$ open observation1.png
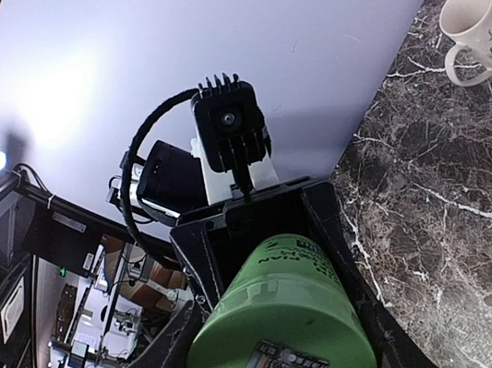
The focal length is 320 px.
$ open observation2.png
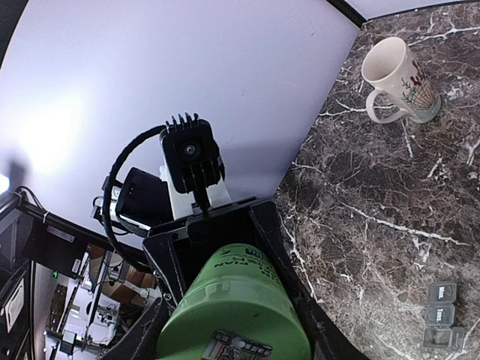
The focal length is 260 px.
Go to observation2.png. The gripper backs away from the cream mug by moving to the left.
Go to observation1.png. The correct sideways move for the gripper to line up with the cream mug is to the right.
